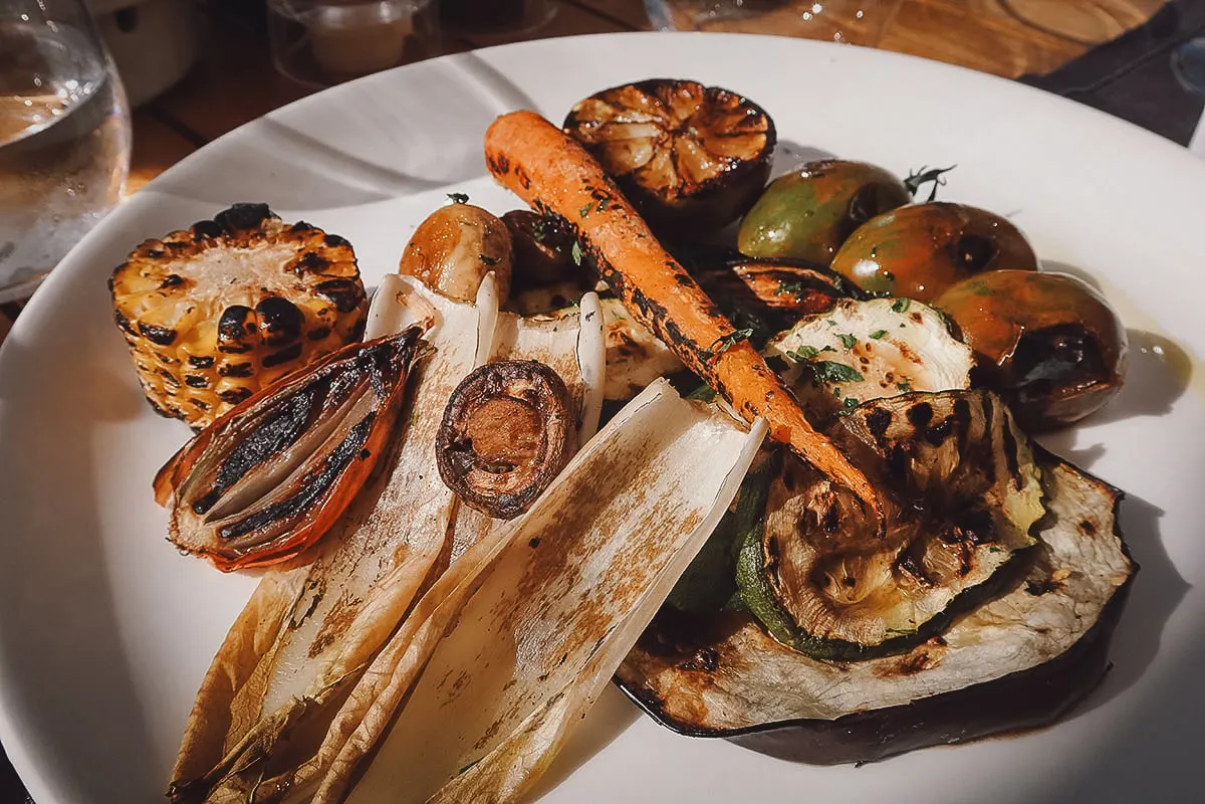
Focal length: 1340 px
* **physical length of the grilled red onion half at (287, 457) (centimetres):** 6.4
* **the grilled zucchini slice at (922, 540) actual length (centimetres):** 6.1
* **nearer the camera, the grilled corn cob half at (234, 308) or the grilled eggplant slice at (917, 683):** grilled eggplant slice
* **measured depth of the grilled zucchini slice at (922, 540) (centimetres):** 26.0
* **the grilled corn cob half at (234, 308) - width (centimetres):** 5.2
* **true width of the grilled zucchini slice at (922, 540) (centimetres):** 4.0
